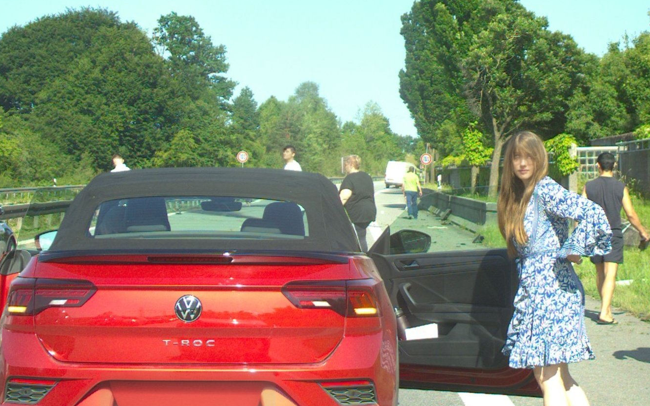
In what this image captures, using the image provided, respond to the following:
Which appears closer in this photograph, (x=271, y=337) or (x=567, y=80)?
(x=271, y=337)

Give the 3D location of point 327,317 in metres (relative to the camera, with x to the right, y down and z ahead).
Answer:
(0.01, 0.47, 6.88)

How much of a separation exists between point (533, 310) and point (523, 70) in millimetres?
47385

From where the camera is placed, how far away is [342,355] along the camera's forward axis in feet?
22.6

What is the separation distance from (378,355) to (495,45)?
57190mm

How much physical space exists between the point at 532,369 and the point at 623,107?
44.4 metres

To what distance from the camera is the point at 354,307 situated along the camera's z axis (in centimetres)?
686

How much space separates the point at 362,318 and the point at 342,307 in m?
0.11

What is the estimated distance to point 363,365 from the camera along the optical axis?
689 centimetres

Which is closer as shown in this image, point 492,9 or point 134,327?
point 134,327

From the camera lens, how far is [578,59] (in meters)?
53.5

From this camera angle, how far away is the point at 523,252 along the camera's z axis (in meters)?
8.14

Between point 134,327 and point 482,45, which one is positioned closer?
point 134,327

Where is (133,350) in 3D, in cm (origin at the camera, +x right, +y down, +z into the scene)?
(-78, 60, 684)

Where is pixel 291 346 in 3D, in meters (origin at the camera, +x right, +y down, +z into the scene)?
(-0.14, 0.58, 6.83)

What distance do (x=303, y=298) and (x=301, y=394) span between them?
0.39 metres

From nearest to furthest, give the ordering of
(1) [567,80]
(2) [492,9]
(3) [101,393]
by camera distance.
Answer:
(3) [101,393]
(1) [567,80]
(2) [492,9]

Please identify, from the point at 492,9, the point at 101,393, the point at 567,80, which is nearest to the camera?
the point at 101,393

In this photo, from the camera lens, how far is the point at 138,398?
6830 millimetres

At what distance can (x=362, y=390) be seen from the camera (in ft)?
22.5

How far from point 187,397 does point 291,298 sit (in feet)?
1.94

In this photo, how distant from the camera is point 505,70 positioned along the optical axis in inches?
2117

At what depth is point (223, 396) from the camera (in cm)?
681
